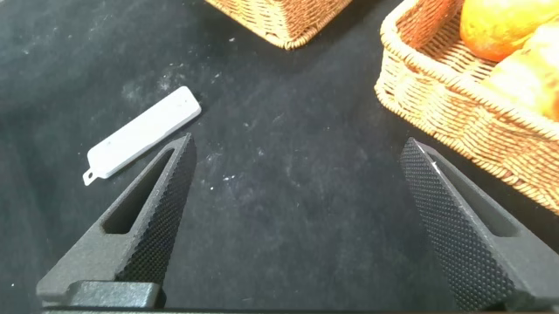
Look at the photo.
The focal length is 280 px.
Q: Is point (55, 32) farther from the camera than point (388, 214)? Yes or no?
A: yes
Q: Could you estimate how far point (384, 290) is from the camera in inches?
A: 7.6
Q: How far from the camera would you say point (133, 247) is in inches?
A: 2.9
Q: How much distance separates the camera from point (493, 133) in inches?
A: 7.0
